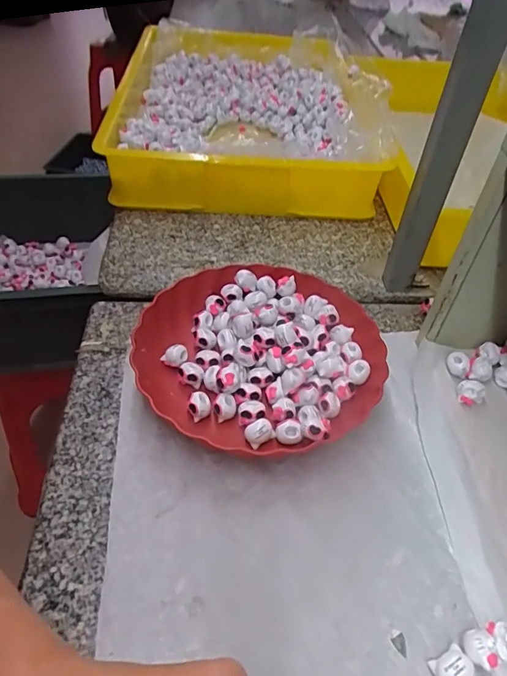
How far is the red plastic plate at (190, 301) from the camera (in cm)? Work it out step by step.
Edge pixels: (130, 365), (388, 365)
Real size ≈ 26.7 cm
Size in the image = 388 - 130 = 258 px
Focal length ≈ 470 px
Distance = focal length · real size / size in the image = 470 · 26.7 / 258 = 48.6 cm
